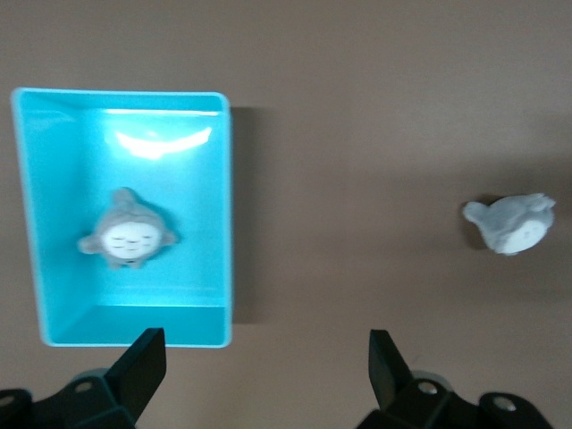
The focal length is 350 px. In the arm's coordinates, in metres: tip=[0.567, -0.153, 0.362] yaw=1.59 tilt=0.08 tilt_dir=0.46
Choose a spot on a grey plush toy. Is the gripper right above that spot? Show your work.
Grey plush toy: at (131, 232)
Spot straight below the gripper: (274, 221)
Error right in the picture ≈ -0.187 m
Error up in the picture ≈ 0.002 m
Picture right, in the arm's axes = (cos(yaw), sin(yaw)) = (cos(1.59), sin(1.59)) = (-0.019, 1.000)
Picture up, in the arm's axes = (-sin(yaw), cos(yaw)) = (-1.000, -0.019)
Move = error right × picture right + error up × picture up = -0.187 × (-0.019, 1.000) + 0.002 × (-1.000, -0.019) = (0.002, -0.187) m
Target = tip + move = (0.567, -0.153) + (0.002, -0.187) = (0.569, -0.340) m
Distance to move = √(0.002² + (-0.187)²) = 0.187 m
Lined up (within 0.02 m)? 0.187 ≥ 0.02, so no
